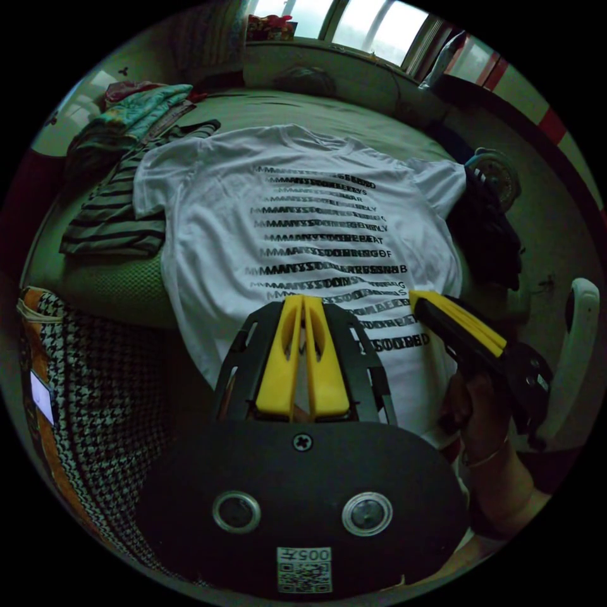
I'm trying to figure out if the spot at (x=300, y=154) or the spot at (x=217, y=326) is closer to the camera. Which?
spot at (x=217, y=326)
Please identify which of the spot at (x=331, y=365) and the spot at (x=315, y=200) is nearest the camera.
spot at (x=331, y=365)
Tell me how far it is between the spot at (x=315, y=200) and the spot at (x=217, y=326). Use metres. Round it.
0.23
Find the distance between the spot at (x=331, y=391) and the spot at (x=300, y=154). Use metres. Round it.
0.40
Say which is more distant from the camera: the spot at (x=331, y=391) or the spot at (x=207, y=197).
spot at (x=207, y=197)
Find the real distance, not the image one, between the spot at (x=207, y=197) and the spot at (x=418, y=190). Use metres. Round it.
0.44
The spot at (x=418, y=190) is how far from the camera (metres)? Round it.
0.32
